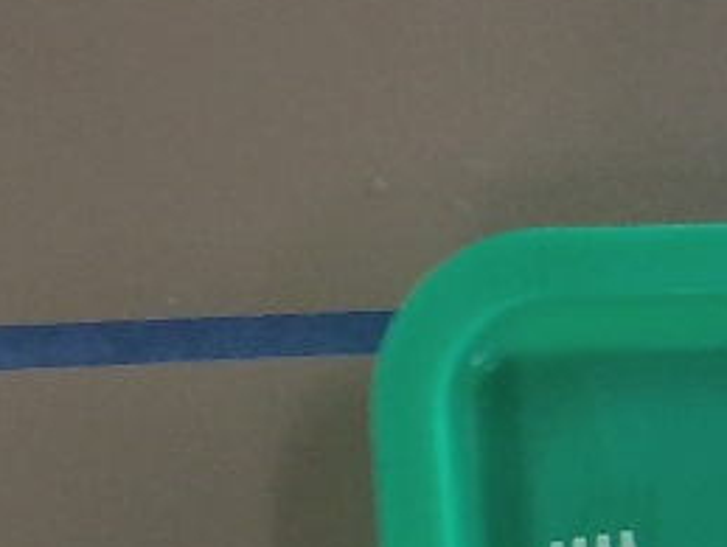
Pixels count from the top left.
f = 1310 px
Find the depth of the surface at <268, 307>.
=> 288 millimeters.
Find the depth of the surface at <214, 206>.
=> 288 millimeters.
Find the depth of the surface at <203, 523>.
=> 284 millimeters.
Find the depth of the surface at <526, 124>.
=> 296 millimeters.
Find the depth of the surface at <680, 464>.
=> 293 millimeters.
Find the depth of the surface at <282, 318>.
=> 288 millimeters.
